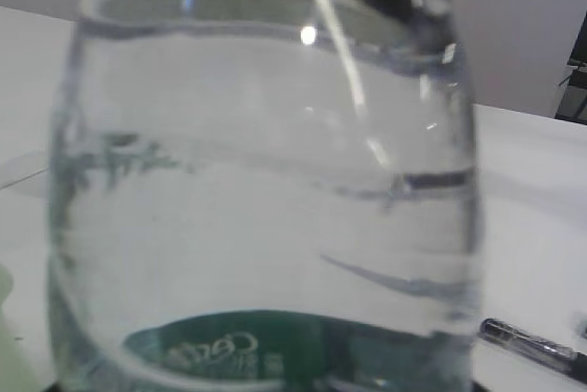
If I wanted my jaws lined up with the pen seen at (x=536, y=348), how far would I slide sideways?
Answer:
122 millimetres to the right
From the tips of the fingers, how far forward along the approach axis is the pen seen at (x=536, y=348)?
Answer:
91 millimetres
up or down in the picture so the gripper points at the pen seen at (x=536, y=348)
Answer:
down
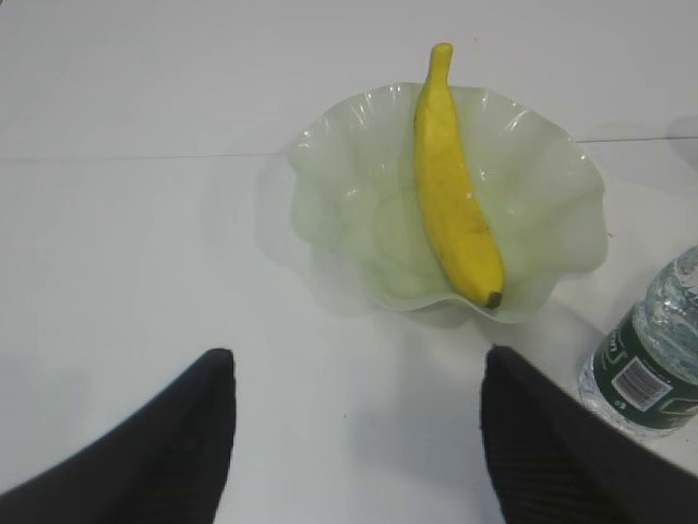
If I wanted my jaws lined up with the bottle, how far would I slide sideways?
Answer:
141 millimetres to the right
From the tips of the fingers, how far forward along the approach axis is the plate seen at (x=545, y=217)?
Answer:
272 millimetres
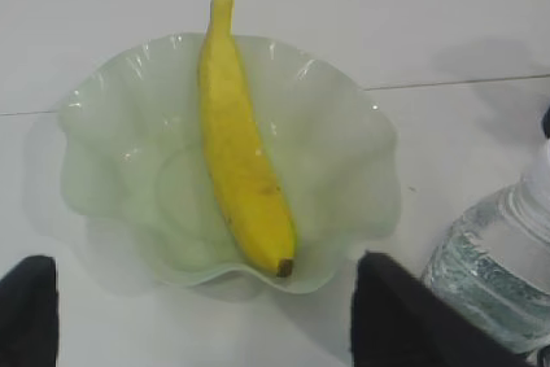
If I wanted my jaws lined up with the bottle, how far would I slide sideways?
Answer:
131 millimetres to the right
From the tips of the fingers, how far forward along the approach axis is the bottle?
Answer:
123 millimetres
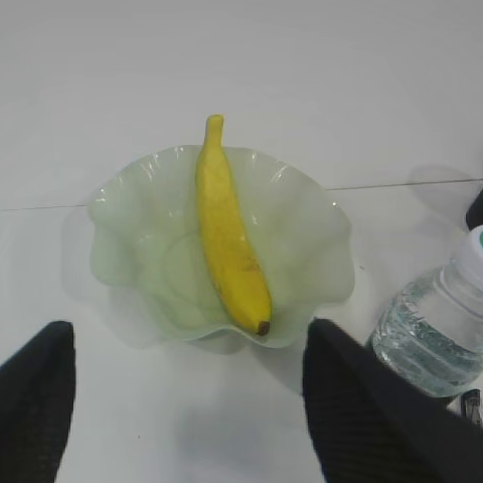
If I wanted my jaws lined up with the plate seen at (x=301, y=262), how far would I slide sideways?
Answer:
101 millimetres to the right
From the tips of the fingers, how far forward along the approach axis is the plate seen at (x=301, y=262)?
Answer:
290 millimetres
